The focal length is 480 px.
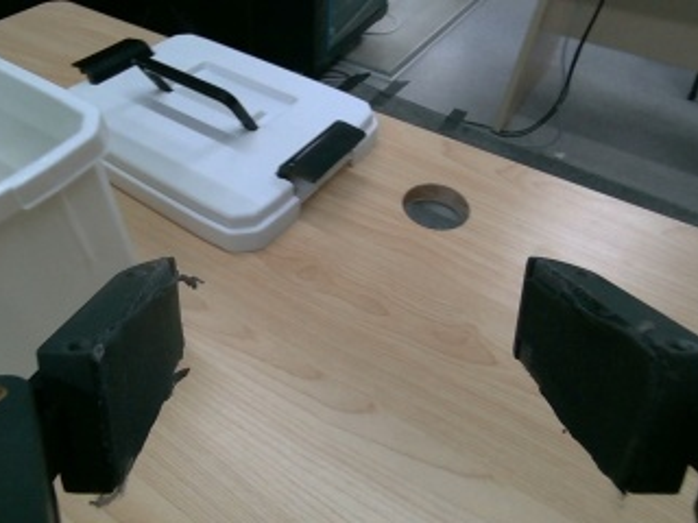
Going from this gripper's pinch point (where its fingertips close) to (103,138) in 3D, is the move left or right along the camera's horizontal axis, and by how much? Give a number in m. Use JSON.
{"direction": "left", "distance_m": 0.102}

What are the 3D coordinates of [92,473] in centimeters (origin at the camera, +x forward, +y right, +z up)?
(6.5, -3.7, -3.1)

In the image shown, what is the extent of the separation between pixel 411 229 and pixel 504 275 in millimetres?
69

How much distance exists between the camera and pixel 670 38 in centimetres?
113.4

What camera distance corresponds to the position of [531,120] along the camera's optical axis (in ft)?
5.12

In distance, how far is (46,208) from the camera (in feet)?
0.60

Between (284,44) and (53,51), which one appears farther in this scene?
(284,44)

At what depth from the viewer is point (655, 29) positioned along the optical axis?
1.14 m

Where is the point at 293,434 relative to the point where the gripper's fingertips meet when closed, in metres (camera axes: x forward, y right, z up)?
(0.127, -0.028, -0.082)

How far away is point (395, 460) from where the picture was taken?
0.24m

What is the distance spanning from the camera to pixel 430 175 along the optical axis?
1.245 ft

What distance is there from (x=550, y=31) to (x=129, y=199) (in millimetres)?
1270

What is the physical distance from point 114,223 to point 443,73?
5.591ft

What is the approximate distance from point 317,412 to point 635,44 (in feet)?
4.26

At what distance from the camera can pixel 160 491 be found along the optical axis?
218 millimetres

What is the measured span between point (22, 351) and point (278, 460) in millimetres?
132

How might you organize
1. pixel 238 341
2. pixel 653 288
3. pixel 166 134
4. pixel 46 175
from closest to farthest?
pixel 46 175 < pixel 238 341 < pixel 653 288 < pixel 166 134

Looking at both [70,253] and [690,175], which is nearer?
[70,253]

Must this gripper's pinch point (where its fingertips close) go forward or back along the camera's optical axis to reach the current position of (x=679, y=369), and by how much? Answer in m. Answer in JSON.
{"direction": "back", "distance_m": 0.047}

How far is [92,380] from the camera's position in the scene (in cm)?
6.1

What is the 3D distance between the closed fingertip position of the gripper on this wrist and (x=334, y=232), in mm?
223

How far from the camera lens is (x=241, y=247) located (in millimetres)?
312

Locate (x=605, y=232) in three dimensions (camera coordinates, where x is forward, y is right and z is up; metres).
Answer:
(0.351, 0.181, 0.021)

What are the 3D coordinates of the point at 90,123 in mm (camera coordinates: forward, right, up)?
(188, -107, 58)

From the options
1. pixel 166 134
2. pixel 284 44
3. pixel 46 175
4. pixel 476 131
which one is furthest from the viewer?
pixel 476 131

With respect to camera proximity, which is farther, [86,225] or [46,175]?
[86,225]
